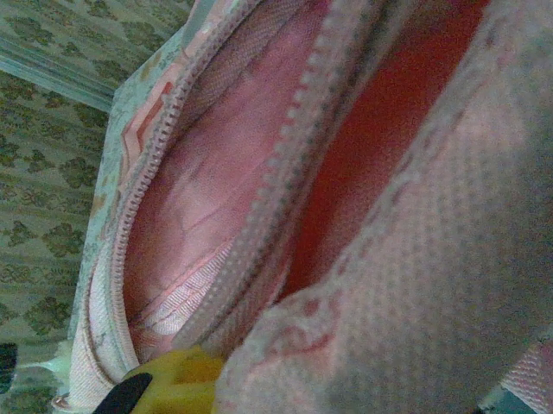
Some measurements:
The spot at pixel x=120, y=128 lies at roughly 24 in from the camera.
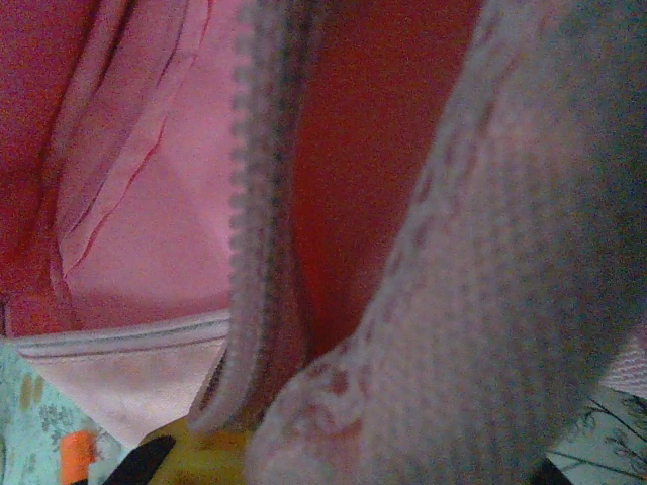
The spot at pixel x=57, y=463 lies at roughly 13 in from the camera.
